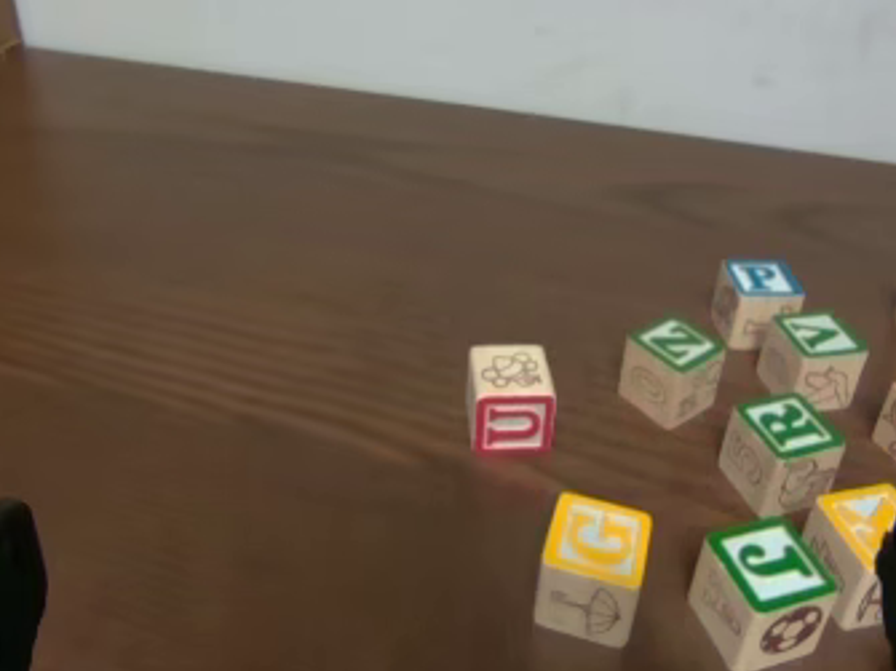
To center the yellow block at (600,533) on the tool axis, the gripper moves 4.5 centimetres right and 12.5 centimetres down.
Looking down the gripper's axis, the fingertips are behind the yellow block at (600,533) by 13.0 centimetres.
